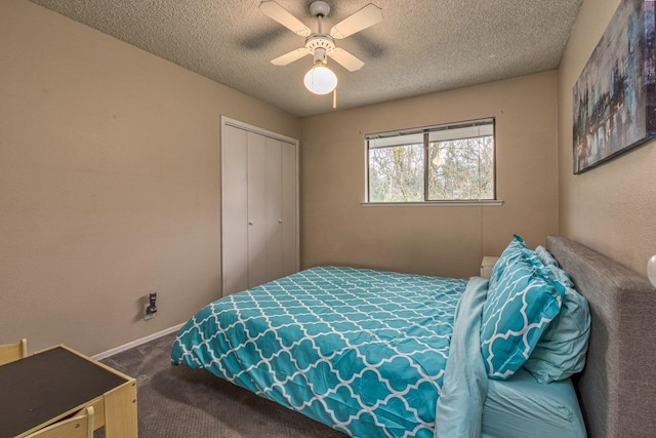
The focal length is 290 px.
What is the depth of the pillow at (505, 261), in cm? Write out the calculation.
Endpoints: (522, 238), (489, 288)
Actual size ≈ 38.0 cm
Apparent size = sqrt((522 - 489)^2 + (288 - 238)^2) = 60 px
Depth = focal length * actual size / apparent size = 290 * 38.0 / 60 = 183.7 cm
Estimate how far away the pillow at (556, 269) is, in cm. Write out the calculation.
Endpoints: (538, 246), (571, 287)
Actual size ≈ 27.1 cm
Apparent size = sqrt((571 - 538)^2 + (287 - 246)^2) = 53 px
Depth = focal length * actual size / apparent size = 290 * 27.1 / 53 = 148.3 cm
